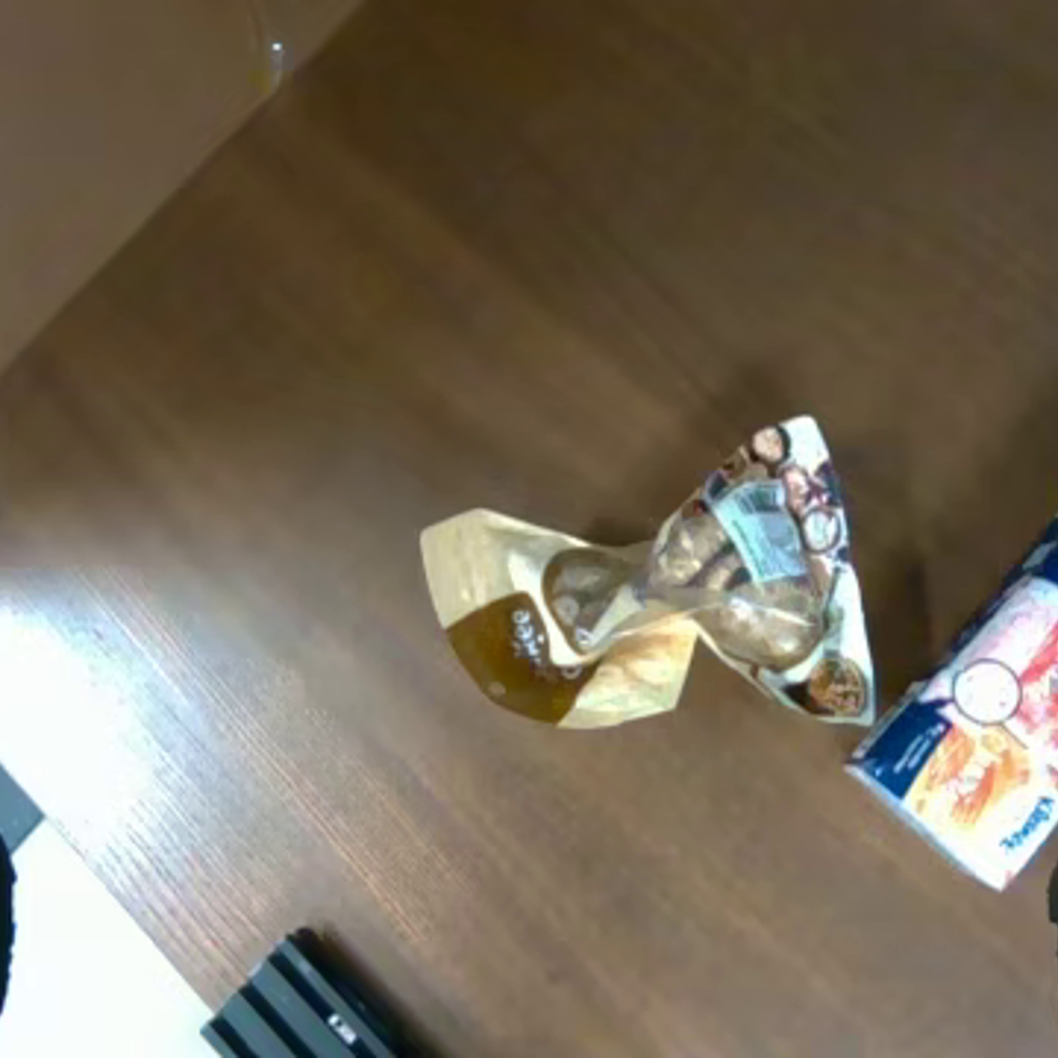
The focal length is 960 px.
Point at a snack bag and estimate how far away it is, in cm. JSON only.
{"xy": [571, 618], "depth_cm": 43.7}
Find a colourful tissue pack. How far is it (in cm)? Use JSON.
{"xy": [983, 753], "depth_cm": 39.2}
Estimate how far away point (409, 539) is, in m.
0.507
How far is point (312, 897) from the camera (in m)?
0.474
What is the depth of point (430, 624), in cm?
49.6
